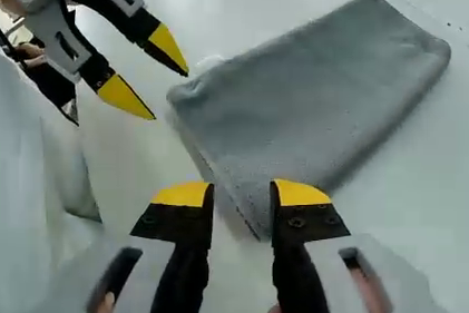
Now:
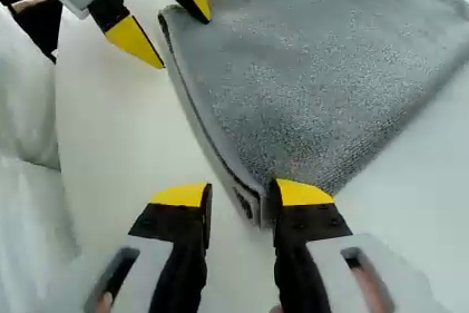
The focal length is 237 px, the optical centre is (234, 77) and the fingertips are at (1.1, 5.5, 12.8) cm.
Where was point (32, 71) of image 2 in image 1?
[68, 138]
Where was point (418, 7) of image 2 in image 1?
[381, 53]
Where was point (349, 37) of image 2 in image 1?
[321, 95]
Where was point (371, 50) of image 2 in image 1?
[341, 103]
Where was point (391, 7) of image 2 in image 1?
[356, 60]
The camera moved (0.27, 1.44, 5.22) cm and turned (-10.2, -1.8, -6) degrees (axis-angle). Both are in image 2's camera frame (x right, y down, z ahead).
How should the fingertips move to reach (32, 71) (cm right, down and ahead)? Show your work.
Match in image 1: (68, 138)
Lens distortion: too large to triangulate
Depth by eye: about 15.9 cm
Right of the camera: about -18.6 cm
Down from the camera: about -0.5 cm
Offset = (right, down, depth) - fingertips = (-18.6, -0.5, 15.9) - (1.1, 5.5, 12.8) = (-19.7, -6.0, 3.1) cm
Would closing now pinch that exact spot? no
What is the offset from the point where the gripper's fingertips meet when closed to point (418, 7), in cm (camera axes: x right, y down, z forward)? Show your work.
Match in image 1: (381, 53)
Lens distortion: too large to triangulate
Depth by eye: about 18.0 cm
Right of the camera: about 18.9 cm
Down from the camera: about -7.3 cm
Offset = (right, down, depth) - fingertips = (18.9, -7.3, 18.0) - (1.1, 5.5, 12.8) = (17.8, -12.8, 5.2) cm
Would closing now pinch that exact spot? no
